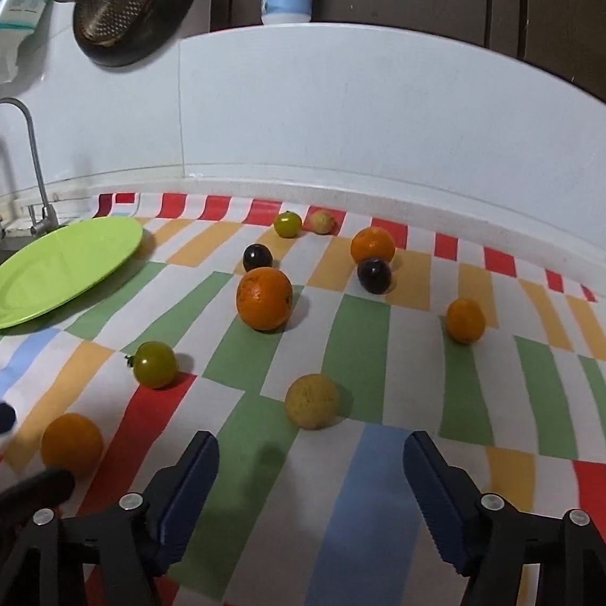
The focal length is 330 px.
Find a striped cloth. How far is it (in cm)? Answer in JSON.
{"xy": [310, 566], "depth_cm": 11.7}
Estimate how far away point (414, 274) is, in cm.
29.6
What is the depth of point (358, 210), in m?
0.359
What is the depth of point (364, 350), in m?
0.217
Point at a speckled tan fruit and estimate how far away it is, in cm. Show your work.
Location: (313, 395)
Opposite edges: (284, 401), (339, 401)
Size in the image = 339 − 284 = 55 px
Physical size ≈ 2.7 cm
Depth = focal length × physical size ÷ size in the image = 330 × 2.7 ÷ 55 = 16.2 cm
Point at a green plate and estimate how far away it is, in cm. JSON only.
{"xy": [73, 257], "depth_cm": 29.5}
